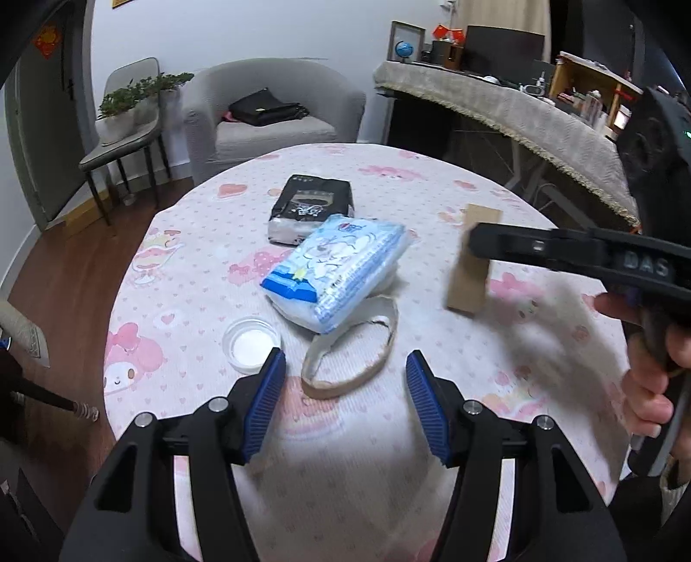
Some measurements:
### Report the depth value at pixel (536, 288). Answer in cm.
19

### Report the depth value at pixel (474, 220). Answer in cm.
14

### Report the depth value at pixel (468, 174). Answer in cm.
33

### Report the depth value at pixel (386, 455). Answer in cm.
10

